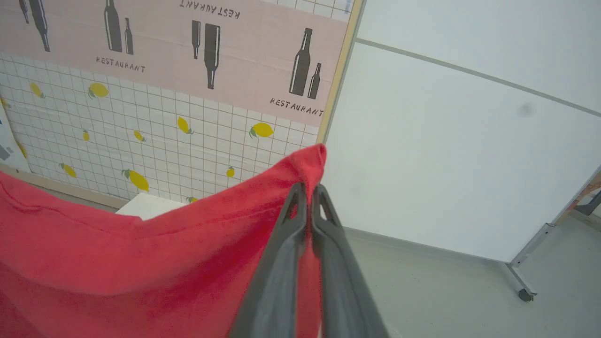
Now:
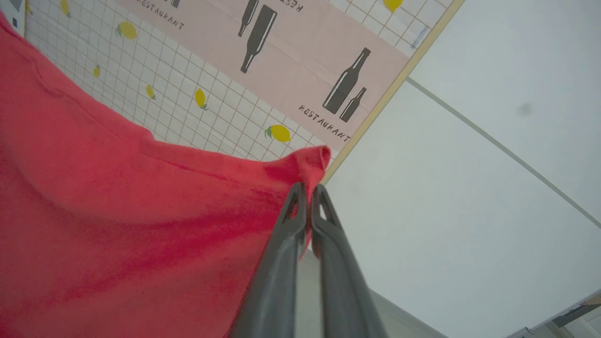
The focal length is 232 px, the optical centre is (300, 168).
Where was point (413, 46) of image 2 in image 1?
[346, 11]
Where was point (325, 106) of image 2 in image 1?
[291, 92]
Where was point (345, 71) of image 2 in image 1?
[297, 55]
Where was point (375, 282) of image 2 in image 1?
[398, 230]
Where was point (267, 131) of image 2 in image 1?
[251, 132]
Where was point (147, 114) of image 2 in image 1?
[144, 156]
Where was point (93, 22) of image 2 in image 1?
[66, 94]
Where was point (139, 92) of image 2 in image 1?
[129, 140]
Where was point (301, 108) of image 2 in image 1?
[272, 101]
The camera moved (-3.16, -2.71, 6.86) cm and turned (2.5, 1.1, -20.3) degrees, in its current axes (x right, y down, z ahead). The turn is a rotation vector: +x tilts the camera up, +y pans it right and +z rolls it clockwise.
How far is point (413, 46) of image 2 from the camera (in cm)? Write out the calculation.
Same point in image 1: (346, 11)
Lens distortion: small
Without the rotation = (346, 11) rotated by (-2.5, -1.1, 20.3) degrees = (389, 50)
Shift in x = 389 - 413 = -24 px
Pixels from centre = 389 - 300 = 89 px
Depth = (focal length * move right - pixels from centre * move ahead) / shift = (232 * (-3.16) - 89 * 6.86) / (-24) = (-733.12 - 610.54) / (-24) = -1343.66 / (-24) = 56.0 cm
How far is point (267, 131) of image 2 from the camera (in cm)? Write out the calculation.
Same point in image 1: (251, 132)
Lens distortion: small
Without the rotation = (251, 132) rotated by (-2.5, -1.1, 20.3) degrees = (261, 127)
Shift in x = 261 - 267 = -6 px, too small to triangulate
Depth ~ 72.3 cm
